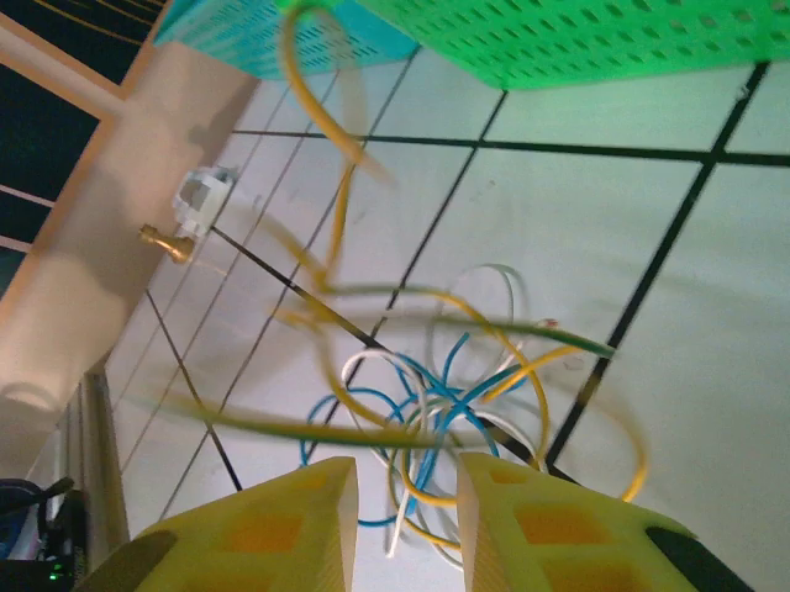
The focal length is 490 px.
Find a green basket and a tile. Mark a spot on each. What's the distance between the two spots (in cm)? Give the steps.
Green basket: at (516, 43), depth ≈ 15.8 cm
Tile: at (679, 110), depth ≈ 15.0 cm
Offset in the image plane ≈ 5.5 cm
Depth offset = 15.8 - 15.0 = 0.8 cm
Total distance = √(offset in the image plane² + depth offset²) = √(5.5² + 0.8²) = 5.6 cm
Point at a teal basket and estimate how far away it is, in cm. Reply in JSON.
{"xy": [237, 31], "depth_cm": 34.4}
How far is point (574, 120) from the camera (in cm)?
17.9
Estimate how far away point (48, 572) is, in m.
0.339
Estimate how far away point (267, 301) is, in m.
0.307
